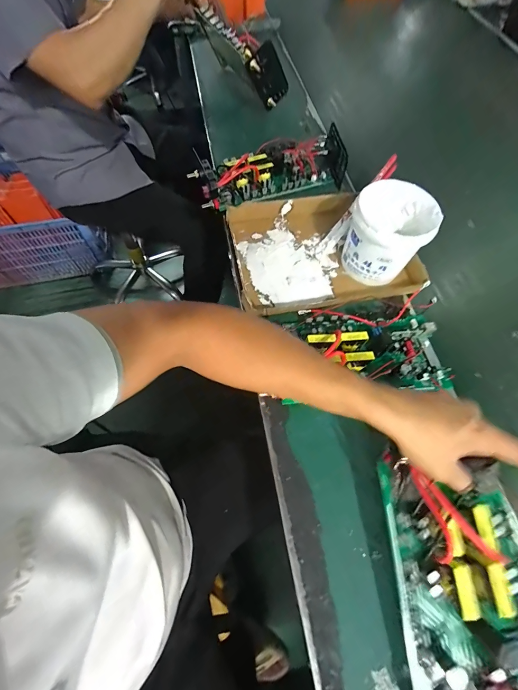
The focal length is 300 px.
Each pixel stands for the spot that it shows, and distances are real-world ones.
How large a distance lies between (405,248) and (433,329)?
0.14 metres

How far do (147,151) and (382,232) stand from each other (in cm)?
85.6

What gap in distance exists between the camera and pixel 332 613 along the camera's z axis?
12.86 inches

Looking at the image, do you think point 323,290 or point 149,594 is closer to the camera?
point 149,594

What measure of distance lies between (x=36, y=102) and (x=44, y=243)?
70.6 cm

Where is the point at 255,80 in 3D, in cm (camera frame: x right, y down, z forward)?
(-0.9, -61.9, 69.6)

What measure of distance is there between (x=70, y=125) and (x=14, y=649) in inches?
35.62

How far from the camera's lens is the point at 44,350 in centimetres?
18.9

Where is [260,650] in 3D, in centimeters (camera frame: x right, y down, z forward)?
(0.5, 82.1, 79.8)

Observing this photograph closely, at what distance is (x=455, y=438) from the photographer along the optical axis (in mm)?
260

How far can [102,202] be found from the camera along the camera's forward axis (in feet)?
2.61

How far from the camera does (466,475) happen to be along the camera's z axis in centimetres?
28.5

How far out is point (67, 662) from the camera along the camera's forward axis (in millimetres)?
208

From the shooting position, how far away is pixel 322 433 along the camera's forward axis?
40.0 centimetres

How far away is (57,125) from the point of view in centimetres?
68.2

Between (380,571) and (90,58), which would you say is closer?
(380,571)

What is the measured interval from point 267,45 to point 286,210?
1.266ft

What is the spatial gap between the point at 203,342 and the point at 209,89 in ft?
2.76

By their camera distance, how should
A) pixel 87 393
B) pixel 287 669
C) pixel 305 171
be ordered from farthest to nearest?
pixel 287 669, pixel 305 171, pixel 87 393

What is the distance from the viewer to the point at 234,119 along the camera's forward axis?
77.6 cm

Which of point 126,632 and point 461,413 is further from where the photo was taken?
point 126,632

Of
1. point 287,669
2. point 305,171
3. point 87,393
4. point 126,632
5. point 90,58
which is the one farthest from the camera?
point 287,669

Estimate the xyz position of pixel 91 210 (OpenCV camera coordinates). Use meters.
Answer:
(-0.459, -0.371, 0.816)
